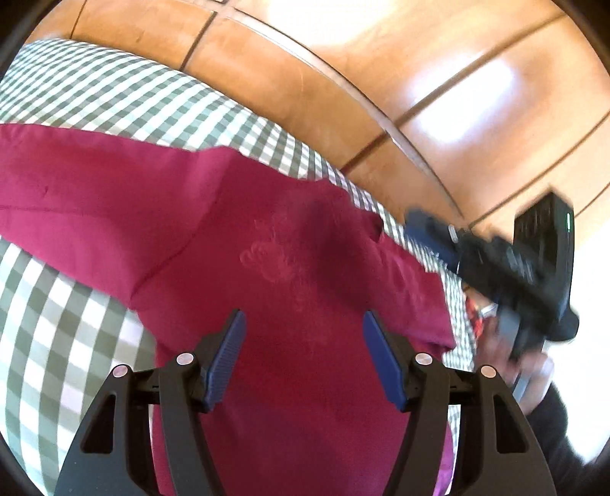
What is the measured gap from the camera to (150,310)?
0.115 metres

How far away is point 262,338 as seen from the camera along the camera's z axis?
0.498ft

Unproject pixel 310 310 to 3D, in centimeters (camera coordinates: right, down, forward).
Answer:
(0.4, 4.5, 19.1)

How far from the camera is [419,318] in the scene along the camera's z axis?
0.272m

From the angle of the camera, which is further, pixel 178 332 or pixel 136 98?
pixel 136 98

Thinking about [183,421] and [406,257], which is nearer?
[183,421]

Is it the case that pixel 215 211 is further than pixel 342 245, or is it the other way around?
pixel 342 245

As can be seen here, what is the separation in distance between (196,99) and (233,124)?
7.4cm

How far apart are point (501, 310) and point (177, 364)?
259mm

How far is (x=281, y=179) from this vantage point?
24.4 cm

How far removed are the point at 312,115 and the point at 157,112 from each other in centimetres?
25.8

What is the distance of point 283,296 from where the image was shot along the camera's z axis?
18.1 centimetres

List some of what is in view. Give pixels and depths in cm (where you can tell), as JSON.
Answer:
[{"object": "checked bed", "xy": [76, 298]}, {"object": "red shirt", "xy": [267, 244], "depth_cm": 19.3}]

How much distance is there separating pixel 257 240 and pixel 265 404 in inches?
4.92

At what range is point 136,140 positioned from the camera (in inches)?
6.44

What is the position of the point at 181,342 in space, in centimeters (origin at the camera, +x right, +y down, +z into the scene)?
(-7.2, 5.1, 11.7)

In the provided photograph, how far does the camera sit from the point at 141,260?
0.118 metres

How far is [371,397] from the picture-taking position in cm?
18.3
